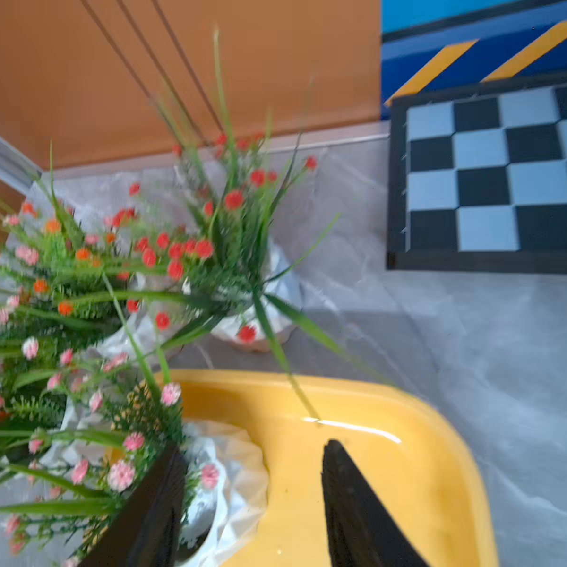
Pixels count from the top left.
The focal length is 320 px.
**Which horizontal direction in the frame should the gripper slide to get away from the checkered board seen at (x=562, y=178)?
a: left
b: right**
a: left

**Getting the shallow yellow plastic storage box seen at (x=408, y=451) to the checkered board seen at (x=562, y=178) means moving it which way on screen, right or left?
a: left
b: right**
b: right

**On screen, must the checkered board seen at (x=562, y=178) move down or up to reach the shallow yellow plastic storage box seen at (x=408, y=451)?
a: down
b: up**
a: down

**Moving 10 cm along the pointing direction, do the gripper's fingertips overshoot the checkered board seen at (x=562, y=178)?
a: Yes
b: No**
b: No

**With a forward move of 4 cm, do the fingertips end up short of where they'd be level with the shallow yellow plastic storage box seen at (x=408, y=451)?
a: No
b: Yes**
b: Yes

